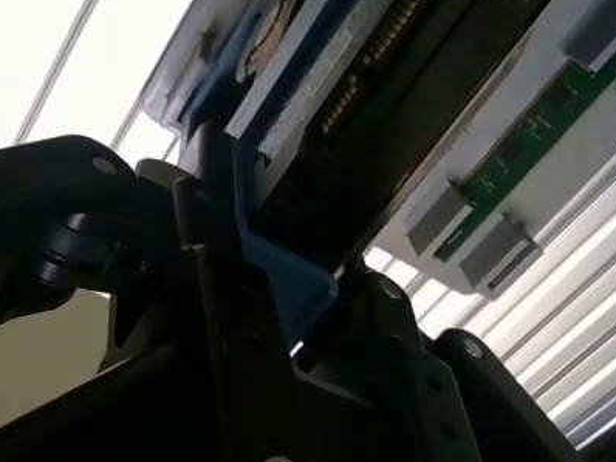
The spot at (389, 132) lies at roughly 121mm from the camera.
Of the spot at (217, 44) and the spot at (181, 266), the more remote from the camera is the spot at (217, 44).
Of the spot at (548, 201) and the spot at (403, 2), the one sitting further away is the spot at (548, 201).
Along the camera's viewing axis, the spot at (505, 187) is 284mm out.
